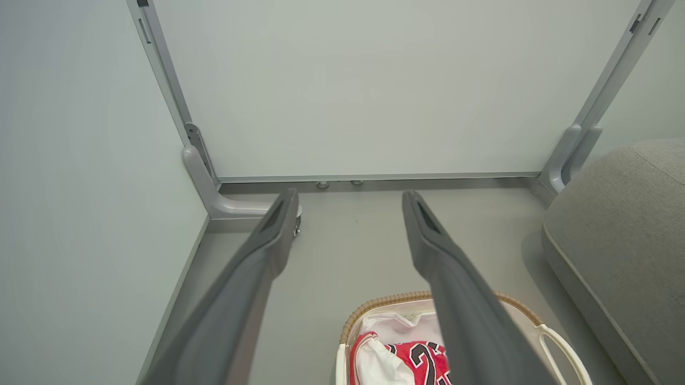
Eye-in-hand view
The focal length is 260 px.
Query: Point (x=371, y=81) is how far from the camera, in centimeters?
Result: Point (x=371, y=81) sits about 56 centimeters away.
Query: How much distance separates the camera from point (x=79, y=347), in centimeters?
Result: I'd say 26 centimeters.
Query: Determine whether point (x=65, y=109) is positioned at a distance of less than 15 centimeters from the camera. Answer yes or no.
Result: no
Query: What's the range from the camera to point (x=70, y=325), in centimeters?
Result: I'd estimate 25 centimeters.
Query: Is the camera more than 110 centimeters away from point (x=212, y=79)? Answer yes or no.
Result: no
